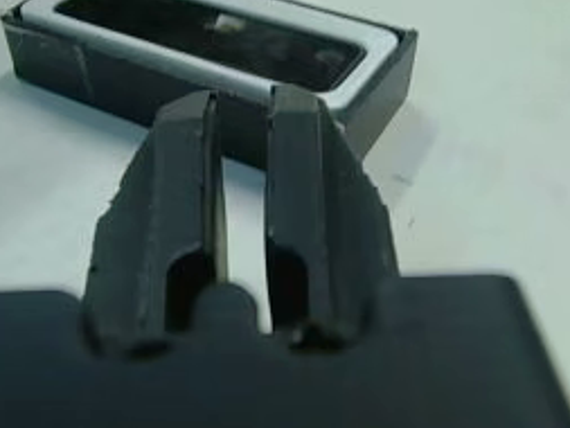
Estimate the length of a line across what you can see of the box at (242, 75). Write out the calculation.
Physical span ≈ 11.1 cm
Endpoints: (3, 14), (396, 114)
Apparent span = sqrt((396 - 3)^2 + (114 - 14)^2) = 406 px
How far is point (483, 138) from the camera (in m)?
0.175
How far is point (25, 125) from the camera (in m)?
0.184
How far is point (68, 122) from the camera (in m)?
0.184
